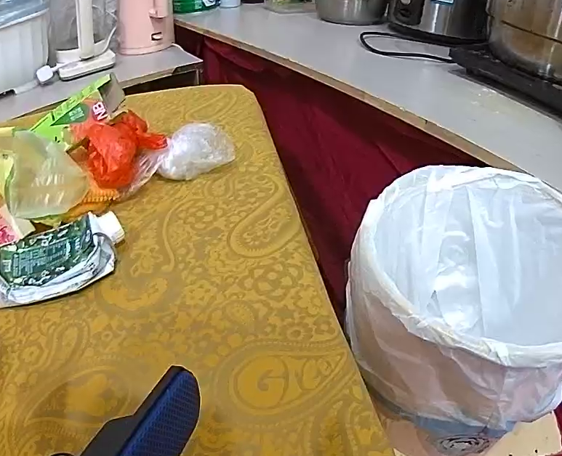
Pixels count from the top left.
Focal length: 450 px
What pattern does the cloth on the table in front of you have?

It has a paisley and floral pattern.

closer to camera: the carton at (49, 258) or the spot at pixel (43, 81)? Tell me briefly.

Looks like the carton at (49, 258).

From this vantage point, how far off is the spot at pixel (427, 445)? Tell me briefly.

42.7 cm, roughly.

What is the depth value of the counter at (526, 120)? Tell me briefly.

Around 56.4 cm.

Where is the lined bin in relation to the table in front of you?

The bin is next to the table, on its right side.

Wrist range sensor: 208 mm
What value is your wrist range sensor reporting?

208 mm

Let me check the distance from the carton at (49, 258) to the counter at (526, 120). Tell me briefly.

Just about 61.6 cm.

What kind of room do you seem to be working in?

A kitchen area

